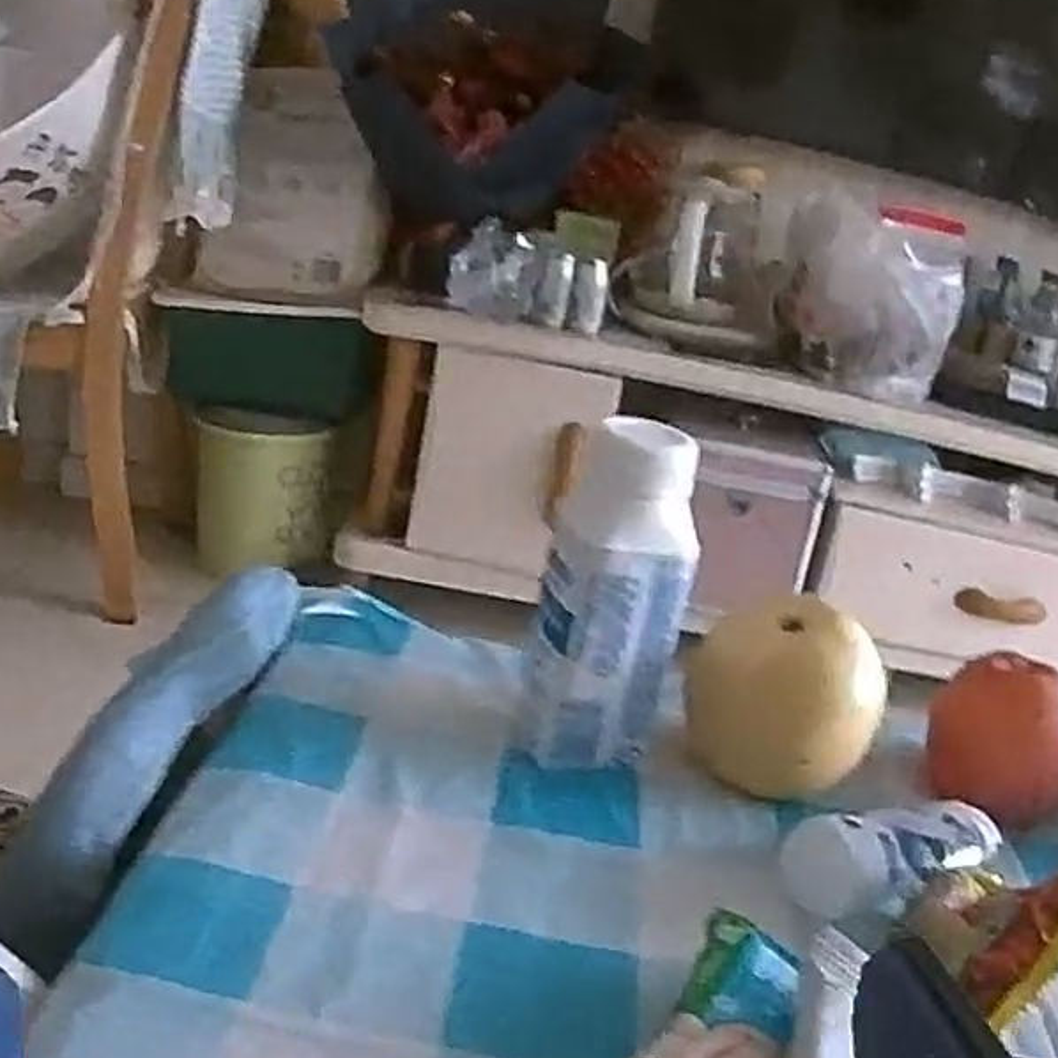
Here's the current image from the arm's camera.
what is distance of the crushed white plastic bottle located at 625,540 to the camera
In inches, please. 15.0 inches
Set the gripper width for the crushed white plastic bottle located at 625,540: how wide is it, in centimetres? 5.5 centimetres
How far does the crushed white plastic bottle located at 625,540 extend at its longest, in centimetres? 13.7 centimetres
